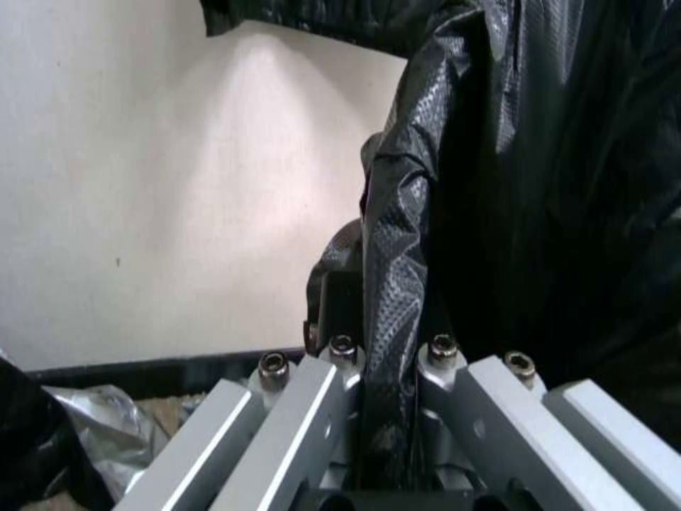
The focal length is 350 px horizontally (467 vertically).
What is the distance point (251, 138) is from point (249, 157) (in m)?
0.016

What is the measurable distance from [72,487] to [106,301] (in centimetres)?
15.0

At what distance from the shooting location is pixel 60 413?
31.2 centimetres

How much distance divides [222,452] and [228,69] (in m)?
0.324

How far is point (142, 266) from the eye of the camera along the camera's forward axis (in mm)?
397

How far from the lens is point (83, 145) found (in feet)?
1.086

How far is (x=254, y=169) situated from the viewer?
0.388 meters

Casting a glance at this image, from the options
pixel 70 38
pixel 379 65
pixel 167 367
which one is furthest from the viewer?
pixel 167 367

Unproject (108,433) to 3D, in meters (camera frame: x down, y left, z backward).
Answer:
(0.124, 0.216, -0.323)

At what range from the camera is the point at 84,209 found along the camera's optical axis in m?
0.355

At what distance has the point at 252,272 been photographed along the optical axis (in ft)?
1.450

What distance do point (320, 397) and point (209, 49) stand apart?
0.324 meters

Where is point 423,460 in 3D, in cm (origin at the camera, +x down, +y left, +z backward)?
(4.5, -2.5, -10.3)

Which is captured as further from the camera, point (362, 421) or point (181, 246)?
point (181, 246)

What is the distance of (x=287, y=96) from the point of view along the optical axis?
366 millimetres

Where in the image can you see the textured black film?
[396, 234]

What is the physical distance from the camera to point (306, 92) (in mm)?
370

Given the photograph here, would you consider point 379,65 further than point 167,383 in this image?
No
